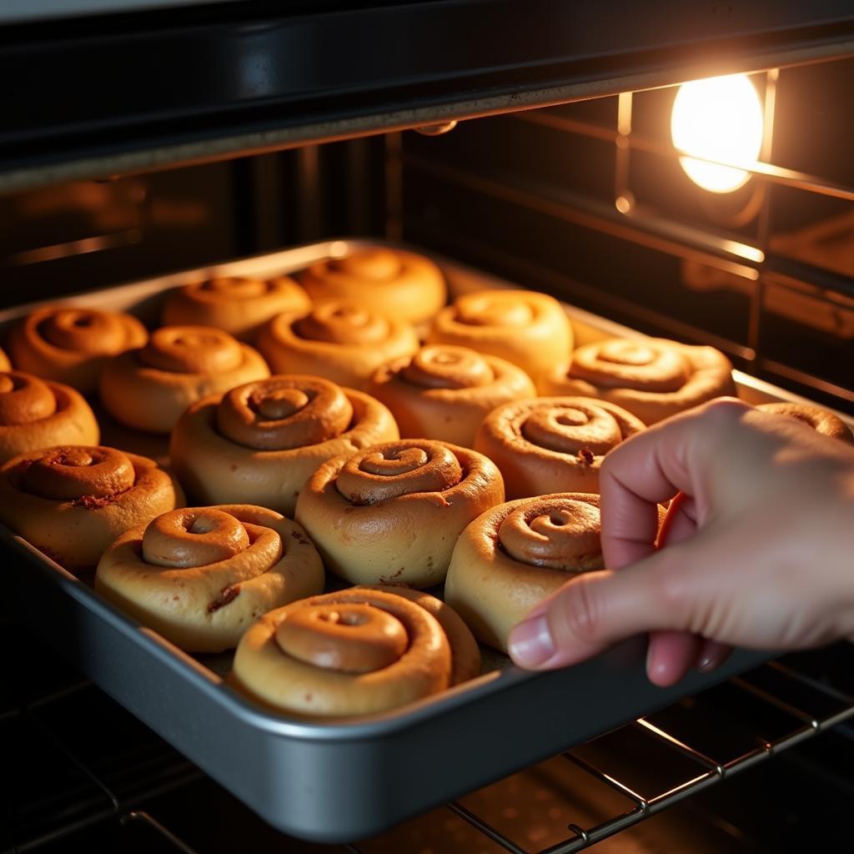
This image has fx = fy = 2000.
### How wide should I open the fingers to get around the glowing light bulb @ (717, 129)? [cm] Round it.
approx. 5 cm

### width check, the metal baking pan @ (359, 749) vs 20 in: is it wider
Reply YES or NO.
NO

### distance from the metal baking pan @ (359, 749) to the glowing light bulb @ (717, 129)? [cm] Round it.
approx. 47 cm

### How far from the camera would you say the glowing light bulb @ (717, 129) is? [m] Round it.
approx. 1.03 m

